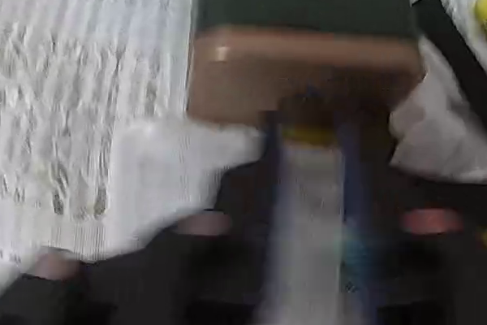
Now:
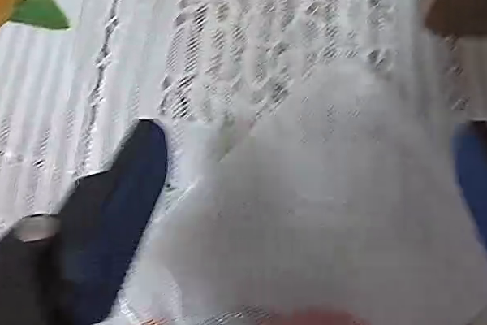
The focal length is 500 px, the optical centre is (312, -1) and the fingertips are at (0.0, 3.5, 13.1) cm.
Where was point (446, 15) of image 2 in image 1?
[207, 111]
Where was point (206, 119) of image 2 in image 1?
[3, 195]
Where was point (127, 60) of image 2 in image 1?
out of view
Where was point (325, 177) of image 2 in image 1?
[96, 249]
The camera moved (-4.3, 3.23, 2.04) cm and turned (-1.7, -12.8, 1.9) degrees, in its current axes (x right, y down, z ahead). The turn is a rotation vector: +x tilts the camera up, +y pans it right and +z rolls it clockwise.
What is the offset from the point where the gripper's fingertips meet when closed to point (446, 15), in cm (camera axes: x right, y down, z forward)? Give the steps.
In image 1: (207, 111)
Lens distortion: small
Without the rotation = (207, 111) rotated by (1.7, 12.8, -1.9) degrees = (324, 95)
Disparity in x = 324 - 446 = -122 px
Pixels from centre = 324 - 312 = 12 px
Depth = (focal length * move right - pixels from centre * move ahead) / disparity = (500 * (-4.3) - 12 * 2.04) / (-122) = (-2150 - 24.48) / (-122) = -2174.48 / (-122) = 17.8 cm
Right of the camera = (x - centre x) * depth / focal length = (446 - 312) * 17.8 / 500 = 4.8 cm
Down from the camera = (y - centre y) * depth / focal length = (15 - (-1)) * 17.8 / 500 = 0.6 cm
Offset = (right, down, depth) - fingertips = (4.8, 0.6, 17.8) - (0.0, 3.5, 13.1) = (4.8, -2.9, 4.7) cm
Is that point where the fingertips would close? no
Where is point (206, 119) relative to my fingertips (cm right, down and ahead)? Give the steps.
In image 1: (3, 195)
Lens distortion: too large to triangulate
Estimated depth ≈ 15.5 cm
Right of the camera ≈ -3.4 cm
Down from the camera ≈ 3.9 cm
Offset = (right, down, depth) - fingertips = (-3.4, 3.9, 15.5) - (0.0, 3.5, 13.1) = (-3.4, 0.4, 2.4) cm
Is that point where the fingertips would close? no
